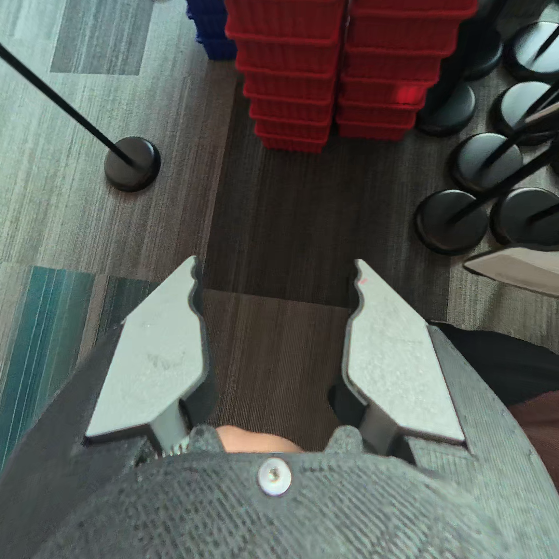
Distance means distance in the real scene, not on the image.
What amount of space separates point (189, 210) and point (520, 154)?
4.111ft

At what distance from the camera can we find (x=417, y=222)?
1.022 meters

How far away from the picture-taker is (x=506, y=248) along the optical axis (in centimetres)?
11.3

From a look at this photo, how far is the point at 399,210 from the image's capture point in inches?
41.54

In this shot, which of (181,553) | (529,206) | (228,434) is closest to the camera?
(181,553)

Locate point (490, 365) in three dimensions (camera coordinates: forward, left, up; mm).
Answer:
(323, -246, -101)

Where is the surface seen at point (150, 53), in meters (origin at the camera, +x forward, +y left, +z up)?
(1.267, 0.589, 1.030)

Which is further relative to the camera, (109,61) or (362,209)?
(109,61)

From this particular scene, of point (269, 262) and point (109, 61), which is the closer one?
point (269, 262)

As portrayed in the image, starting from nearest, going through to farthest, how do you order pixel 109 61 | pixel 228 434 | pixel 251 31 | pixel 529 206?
pixel 228 434 → pixel 251 31 → pixel 529 206 → pixel 109 61

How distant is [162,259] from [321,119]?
787 mm

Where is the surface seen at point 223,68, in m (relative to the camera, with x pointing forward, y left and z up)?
(1.219, 0.249, 0.923)

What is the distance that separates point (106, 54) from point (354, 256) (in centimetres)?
147.3

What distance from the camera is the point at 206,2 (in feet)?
3.268

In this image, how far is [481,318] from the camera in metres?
0.971

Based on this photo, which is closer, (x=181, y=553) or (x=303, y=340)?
(x=181, y=553)

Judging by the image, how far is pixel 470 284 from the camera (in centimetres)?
99.1

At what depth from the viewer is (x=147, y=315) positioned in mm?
92

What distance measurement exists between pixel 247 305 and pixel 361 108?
31.42 inches

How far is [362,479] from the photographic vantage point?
49 millimetres

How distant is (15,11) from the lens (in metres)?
1.374

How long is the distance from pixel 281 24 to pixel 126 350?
829 mm

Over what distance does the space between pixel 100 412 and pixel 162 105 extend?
1.488 m
